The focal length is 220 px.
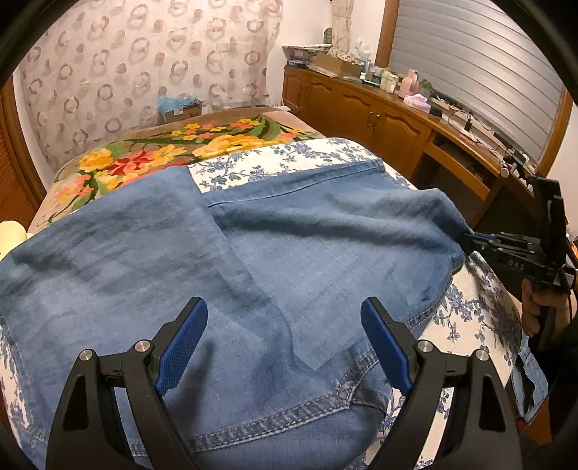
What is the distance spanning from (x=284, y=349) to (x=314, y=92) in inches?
74.38

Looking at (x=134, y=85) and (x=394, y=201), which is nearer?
(x=394, y=201)

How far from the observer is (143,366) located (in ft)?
0.19

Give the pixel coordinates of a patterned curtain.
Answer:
(145, 65)

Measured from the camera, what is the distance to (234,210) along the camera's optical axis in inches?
8.17

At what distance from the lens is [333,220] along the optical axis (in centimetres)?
21.9

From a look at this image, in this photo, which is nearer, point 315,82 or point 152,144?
point 152,144

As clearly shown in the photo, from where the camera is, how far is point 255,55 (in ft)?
4.56

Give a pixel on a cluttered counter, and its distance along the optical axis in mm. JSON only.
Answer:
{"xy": [379, 109], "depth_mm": 1113}

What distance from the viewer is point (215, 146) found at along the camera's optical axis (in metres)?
0.85

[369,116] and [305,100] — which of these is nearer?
[369,116]

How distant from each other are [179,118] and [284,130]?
2.957ft

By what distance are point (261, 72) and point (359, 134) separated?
3.450ft

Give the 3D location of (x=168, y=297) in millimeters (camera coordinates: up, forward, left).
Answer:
(-39, 144, 83)

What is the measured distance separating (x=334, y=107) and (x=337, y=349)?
1709 millimetres

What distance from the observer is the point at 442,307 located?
18.1 cm

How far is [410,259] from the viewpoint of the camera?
213mm

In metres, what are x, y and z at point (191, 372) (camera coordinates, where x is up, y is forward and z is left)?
(-0.078, 0.110, 0.055)

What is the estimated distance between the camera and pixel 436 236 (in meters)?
0.23
